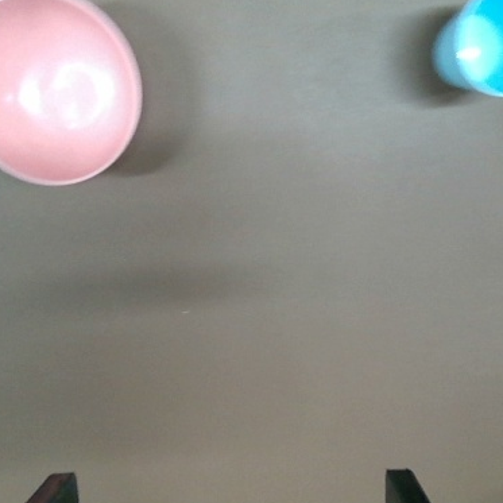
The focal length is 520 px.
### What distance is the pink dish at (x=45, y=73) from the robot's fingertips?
~38.2cm

